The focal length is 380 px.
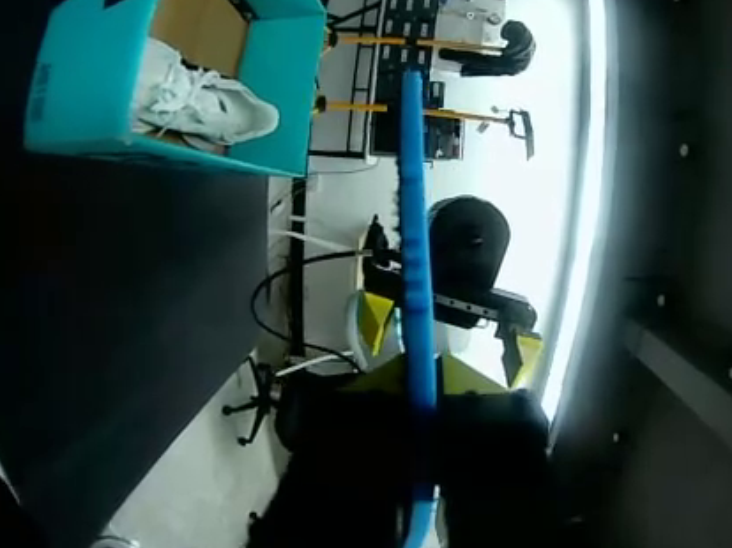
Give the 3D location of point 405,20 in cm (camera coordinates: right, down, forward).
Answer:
(22.9, -180.1, 220.7)

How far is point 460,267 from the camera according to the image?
0.302 meters

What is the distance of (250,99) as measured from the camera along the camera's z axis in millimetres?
462

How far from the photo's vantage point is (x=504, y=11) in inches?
96.97

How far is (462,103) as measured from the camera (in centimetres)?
272.5

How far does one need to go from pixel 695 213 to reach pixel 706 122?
0.767 metres

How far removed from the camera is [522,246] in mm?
3000

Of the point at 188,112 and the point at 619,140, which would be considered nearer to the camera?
the point at 188,112

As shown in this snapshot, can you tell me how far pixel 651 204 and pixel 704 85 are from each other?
46.98 inches

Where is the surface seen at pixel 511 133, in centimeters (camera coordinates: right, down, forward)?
(90.1, -87.1, 207.7)

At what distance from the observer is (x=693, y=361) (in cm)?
183.7

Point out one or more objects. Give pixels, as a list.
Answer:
- shoebox (89,73)
- insole (412,214)

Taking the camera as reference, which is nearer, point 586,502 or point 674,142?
point 674,142

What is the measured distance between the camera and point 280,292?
3089 mm

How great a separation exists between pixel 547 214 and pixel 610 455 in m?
2.766

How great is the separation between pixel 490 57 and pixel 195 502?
130.75 inches

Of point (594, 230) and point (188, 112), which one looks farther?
point (594, 230)

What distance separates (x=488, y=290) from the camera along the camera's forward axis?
304 millimetres
